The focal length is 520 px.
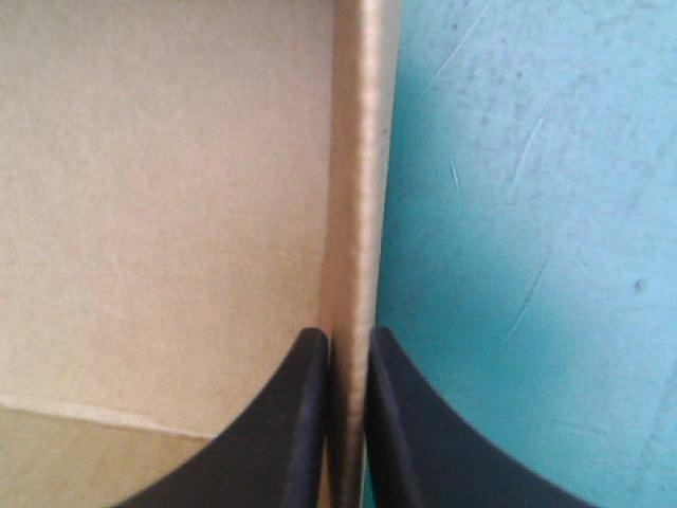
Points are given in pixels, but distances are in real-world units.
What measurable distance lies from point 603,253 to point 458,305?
0.054m

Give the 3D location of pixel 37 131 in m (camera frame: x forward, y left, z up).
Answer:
(0.177, 0.100, 0.033)

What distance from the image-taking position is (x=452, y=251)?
20.2 centimetres

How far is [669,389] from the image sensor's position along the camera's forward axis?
18.3 cm

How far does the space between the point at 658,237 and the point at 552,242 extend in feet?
0.113

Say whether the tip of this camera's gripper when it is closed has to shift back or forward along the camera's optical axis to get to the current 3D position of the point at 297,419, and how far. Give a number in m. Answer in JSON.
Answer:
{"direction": "back", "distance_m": 0.041}

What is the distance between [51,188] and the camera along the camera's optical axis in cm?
18.1

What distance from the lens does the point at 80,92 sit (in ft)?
0.562

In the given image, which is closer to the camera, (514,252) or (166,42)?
(166,42)

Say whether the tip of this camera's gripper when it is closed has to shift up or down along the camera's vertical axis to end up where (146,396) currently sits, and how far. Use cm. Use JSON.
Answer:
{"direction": "down", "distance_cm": 3.0}

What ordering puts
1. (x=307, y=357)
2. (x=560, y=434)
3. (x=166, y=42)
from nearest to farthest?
(x=307, y=357)
(x=166, y=42)
(x=560, y=434)

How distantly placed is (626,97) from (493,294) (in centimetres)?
8.5

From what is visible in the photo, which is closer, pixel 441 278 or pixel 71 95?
pixel 71 95

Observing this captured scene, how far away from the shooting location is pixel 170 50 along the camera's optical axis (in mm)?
165

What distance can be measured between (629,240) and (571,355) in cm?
4.6

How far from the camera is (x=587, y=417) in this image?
189 millimetres

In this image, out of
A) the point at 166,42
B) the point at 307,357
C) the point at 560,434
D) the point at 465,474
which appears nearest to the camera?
the point at 465,474

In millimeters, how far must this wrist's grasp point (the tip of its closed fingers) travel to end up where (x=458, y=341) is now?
91

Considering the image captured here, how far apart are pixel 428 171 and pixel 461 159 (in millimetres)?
13

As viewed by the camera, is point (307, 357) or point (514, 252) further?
point (514, 252)

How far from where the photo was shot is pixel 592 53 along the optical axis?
0.191 metres

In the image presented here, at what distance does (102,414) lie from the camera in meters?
0.201

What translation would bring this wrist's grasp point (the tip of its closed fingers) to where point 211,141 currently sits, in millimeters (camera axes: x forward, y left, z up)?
(47, 42, 61)

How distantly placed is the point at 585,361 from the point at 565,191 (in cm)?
6.2

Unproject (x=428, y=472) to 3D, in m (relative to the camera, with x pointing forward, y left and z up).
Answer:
(0.066, -0.012, -0.031)

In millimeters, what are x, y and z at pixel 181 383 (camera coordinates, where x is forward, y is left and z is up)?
(194, 58, -57)

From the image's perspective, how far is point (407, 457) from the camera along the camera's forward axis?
71mm
